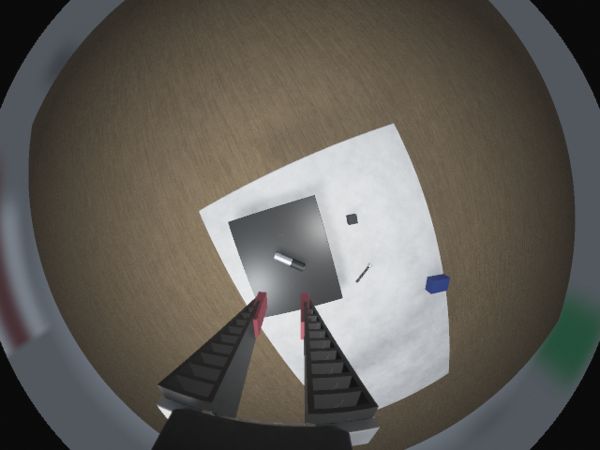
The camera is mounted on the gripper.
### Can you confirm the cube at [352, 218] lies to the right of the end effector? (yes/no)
Yes.

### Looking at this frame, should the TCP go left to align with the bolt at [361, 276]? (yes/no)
No.

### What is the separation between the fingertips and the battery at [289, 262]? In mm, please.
Roughly 237 mm.

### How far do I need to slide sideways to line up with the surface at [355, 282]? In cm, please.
15.1 cm to the right.

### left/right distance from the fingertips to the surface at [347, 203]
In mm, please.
121 mm to the right.

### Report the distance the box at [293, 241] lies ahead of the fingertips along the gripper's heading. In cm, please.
Roughly 25.2 cm.

